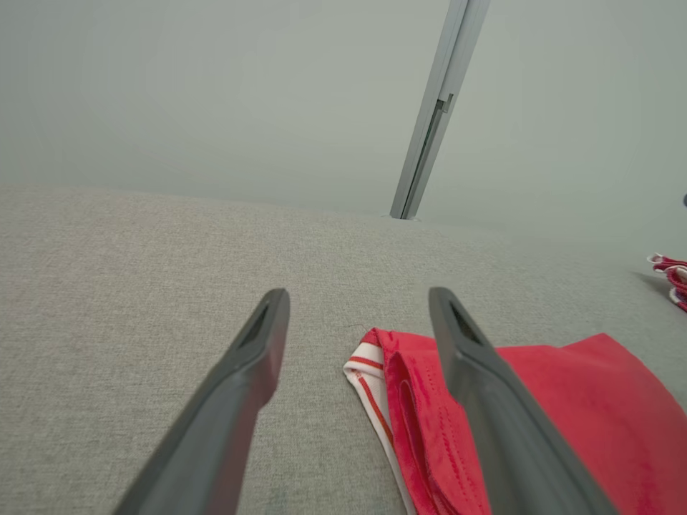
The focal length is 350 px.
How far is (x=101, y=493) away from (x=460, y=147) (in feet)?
2.498

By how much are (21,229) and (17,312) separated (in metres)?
0.122

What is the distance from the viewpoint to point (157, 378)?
201 millimetres

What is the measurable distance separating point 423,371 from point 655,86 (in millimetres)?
912

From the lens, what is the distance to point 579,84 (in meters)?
0.681

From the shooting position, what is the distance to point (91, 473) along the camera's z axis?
15.7cm

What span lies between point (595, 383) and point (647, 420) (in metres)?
0.031

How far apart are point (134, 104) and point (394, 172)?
0.479m

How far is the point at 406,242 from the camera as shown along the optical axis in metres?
0.399

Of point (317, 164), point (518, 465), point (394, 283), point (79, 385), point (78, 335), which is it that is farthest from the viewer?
point (317, 164)

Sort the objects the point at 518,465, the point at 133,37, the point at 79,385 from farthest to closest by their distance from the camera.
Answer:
the point at 133,37 > the point at 79,385 > the point at 518,465

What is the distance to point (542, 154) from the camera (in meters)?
0.758

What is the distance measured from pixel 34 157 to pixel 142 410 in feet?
2.196

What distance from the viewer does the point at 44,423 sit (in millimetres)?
171

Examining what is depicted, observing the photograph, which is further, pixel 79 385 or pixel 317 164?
pixel 317 164

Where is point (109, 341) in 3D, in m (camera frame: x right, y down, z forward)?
(-0.140, 0.051, 0.217)

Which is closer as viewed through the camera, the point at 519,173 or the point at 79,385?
the point at 79,385

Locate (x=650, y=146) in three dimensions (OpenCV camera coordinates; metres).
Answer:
(0.727, -0.264, 0.769)

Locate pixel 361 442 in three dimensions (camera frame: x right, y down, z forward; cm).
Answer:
(1.0, 10.1, 18.7)

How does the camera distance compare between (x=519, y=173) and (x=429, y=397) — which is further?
(x=519, y=173)

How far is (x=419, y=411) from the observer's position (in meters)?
0.165

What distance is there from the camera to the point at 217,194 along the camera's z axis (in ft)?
2.334

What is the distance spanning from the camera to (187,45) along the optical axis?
57.3 centimetres
